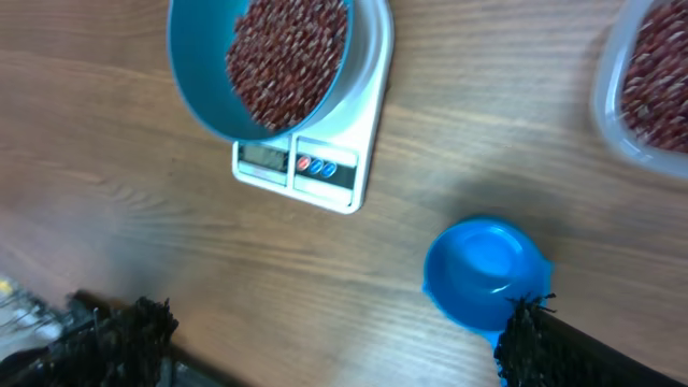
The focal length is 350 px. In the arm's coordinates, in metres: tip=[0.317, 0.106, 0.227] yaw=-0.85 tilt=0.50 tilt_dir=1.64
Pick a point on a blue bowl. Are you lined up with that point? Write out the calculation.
Blue bowl: pixel (488, 268)
Going straight down, the gripper lands at: (447, 200)
Offset right in the image ≈ 0.037 m
Offset up in the image ≈ -0.055 m
Image right, in the arm's axes = (cos(yaw), sin(yaw)) = (cos(-0.85), sin(-0.85)) = (0.660, -0.751)
Image up, in the arm's axes = (-sin(yaw), cos(yaw)) = (0.751, 0.660)
Move = offset right * image right + offset up * image up = 0.037 * (0.660, -0.751) + (-0.055) * (0.751, 0.660) = (-0.017, -0.064) m
Target = tip + move = (0.317, 0.106) + (-0.017, -0.064) = (0.300, 0.042) m
Distance to move = sqrt((-0.017)^2 + (-0.064)^2) = 0.066 m
Lined up (within 0.02 m)? 0.066 >= 0.02, so no
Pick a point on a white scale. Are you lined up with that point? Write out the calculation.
White scale: pixel (309, 166)
Going straight down, the gripper lands at: (447, 200)
Offset right in the image ≈ -0.131 m
Offset up in the image ≈ 0.027 m
Image right, in the arm's axes = (cos(yaw), sin(yaw)) = (cos(-0.85), sin(-0.85)) = (0.660, -0.751)
Image up, in the arm's axes = (-sin(yaw), cos(yaw)) = (0.751, 0.660)
Move = offset right * image right + offset up * image up = -0.131 * (0.660, -0.751) + 0.027 * (0.751, 0.660) = (-0.066, 0.116) m
Target = tip + move = (0.317, 0.106) + (-0.066, 0.116) = (0.251, 0.222) m
Distance to move = sqrt((-0.066)^2 + 0.116^2) = 0.133 m
Lined up (within 0.02 m)? 0.133 >= 0.02, so no
